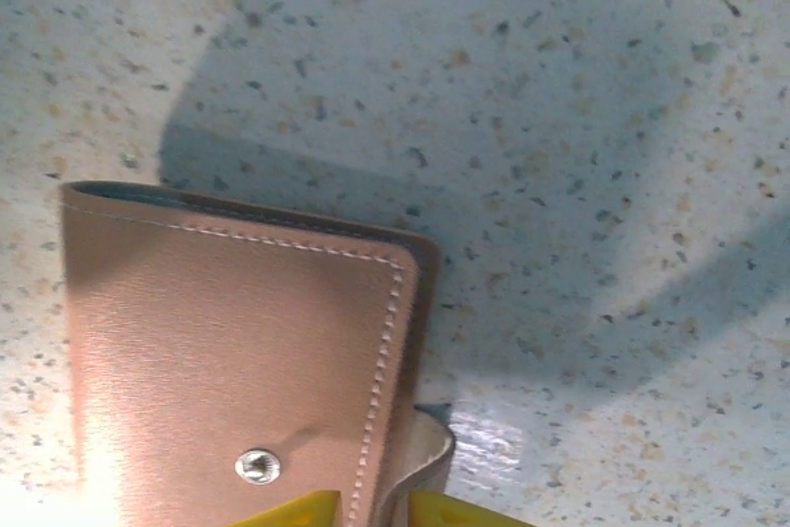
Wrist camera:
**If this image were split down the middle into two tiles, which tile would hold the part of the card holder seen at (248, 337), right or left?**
Left.

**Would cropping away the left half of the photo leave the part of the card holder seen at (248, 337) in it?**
No.

